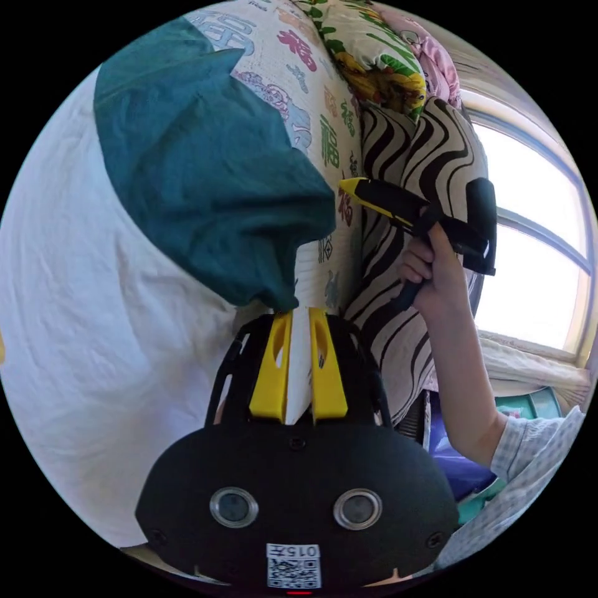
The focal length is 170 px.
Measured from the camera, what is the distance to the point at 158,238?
71 millimetres

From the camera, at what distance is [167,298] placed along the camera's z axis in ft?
0.275

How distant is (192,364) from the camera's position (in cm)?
10.4

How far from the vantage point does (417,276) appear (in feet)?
0.575

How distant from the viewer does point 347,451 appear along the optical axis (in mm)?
42
